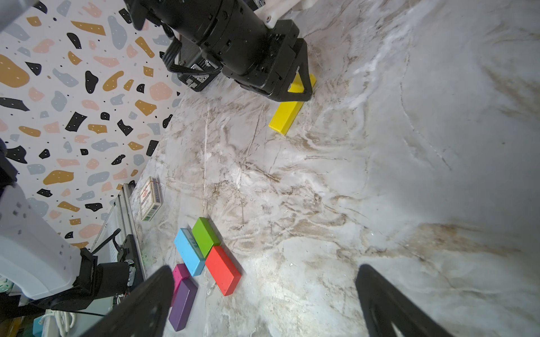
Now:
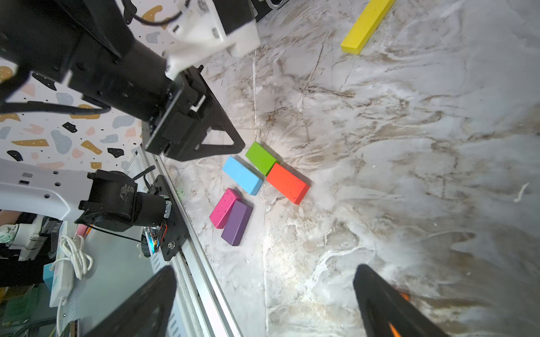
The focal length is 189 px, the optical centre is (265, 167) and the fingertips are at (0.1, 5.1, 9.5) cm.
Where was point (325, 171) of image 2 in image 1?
[254, 261]
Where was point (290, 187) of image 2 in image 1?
[222, 277]
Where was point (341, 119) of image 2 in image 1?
[268, 204]
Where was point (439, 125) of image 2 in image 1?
[344, 230]
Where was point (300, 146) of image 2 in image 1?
[236, 228]
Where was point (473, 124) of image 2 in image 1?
[370, 236]
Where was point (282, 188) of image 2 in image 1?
[216, 277]
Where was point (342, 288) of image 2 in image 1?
out of view
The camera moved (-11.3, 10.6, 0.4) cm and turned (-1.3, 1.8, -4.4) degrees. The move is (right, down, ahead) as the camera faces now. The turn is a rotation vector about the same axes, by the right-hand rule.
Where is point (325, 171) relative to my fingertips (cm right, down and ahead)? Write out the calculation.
Same point in image 1: (254, 261)
Lens distortion: small
With the camera's turn undone = (254, 261) rotated by (1.3, -1.8, 4.4) degrees = (241, 255)
Disparity in x = 241 − 325 = -84 px
Pixels from centre = 241 − 265 = -24 px
Depth = (focal length × move right − pixels from centre × move ahead) ÷ disparity = (189 × (-11.3) − (-24) × 0.4) ÷ (-84) = (-2135.7 − (-9.6)) ÷ (-84) = -2126.1 ÷ (-84) = 25.3 cm
Right of the camera = (x − centre x) × depth ÷ focal length = (325 − 265) × 25.3 ÷ 189 = 8.0 cm
Down from the camera = (y − centre y) × depth ÷ focal length = (171 − 167) × 25.3 ÷ 189 = 0.5 cm
From the fingertips = (right, down, depth) − fingertips = (8.0, 0.5, 25.3) − (0.1, 5.1, 9.5) = (7.9, -4.6, 15.8) cm
Between the fingers? no
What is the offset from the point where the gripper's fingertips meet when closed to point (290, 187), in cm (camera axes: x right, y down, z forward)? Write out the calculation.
Same point in image 1: (222, 277)
Lens distortion: small
With the camera's turn undone = (222, 277) rotated by (1.3, -1.8, 4.4) degrees = (208, 268)
Disparity in x = 208 − 290 = -82 px
Pixels from centre = 208 − 265 = -57 px
Depth = (focal length × move right − pixels from centre × move ahead) ÷ disparity = (189 × (-11.3) − (-57) × 0.4) ÷ (-82) = (-2135.7 − (-22.8)) ÷ (-82) = -2112.9 ÷ (-82) = 25.8 cm
Right of the camera = (x − centre x) × depth ÷ focal length = (290 − 265) × 25.8 ÷ 189 = 3.4 cm
Down from the camera = (y − centre y) × depth ÷ focal length = (187 − 167) × 25.8 ÷ 189 = 2.7 cm
From the fingertips = (right, down, depth) − fingertips = (3.4, 2.7, 25.8) − (0.1, 5.1, 9.5) = (3.3, -2.4, 16.3) cm
Between the fingers? no
